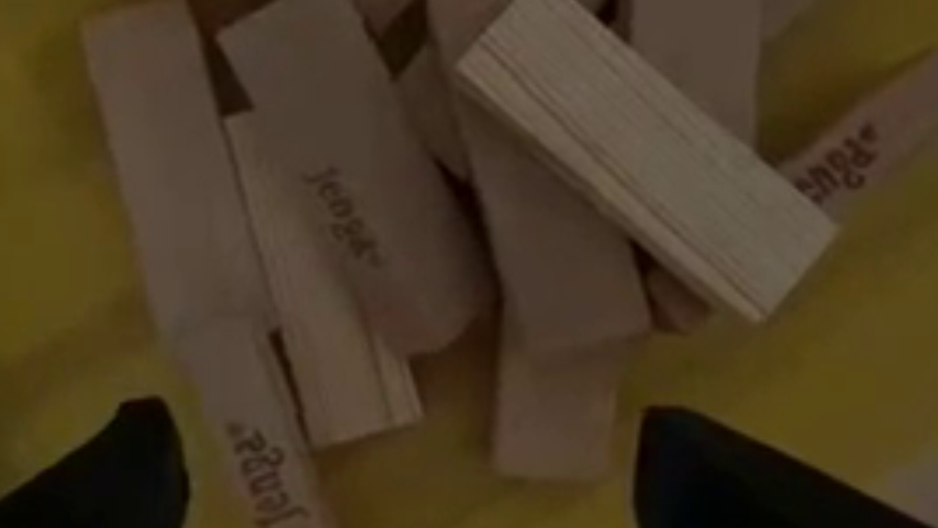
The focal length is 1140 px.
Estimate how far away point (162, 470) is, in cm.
9.1
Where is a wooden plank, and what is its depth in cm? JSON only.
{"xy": [225, 351], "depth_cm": 22.0}
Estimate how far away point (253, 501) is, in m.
0.219
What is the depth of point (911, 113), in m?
0.221
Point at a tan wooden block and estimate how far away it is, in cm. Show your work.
Location: (561, 82)
Edge pixels: (497, 26), (796, 285)
Apparent size = sqrt((796 - 497)^2 + (285 - 26)^2) = 396 px
Actual size: about 7.1 cm
Depth = focal length * actual size / apparent size = 1140 * 7.1 / 396 = 20.4 cm
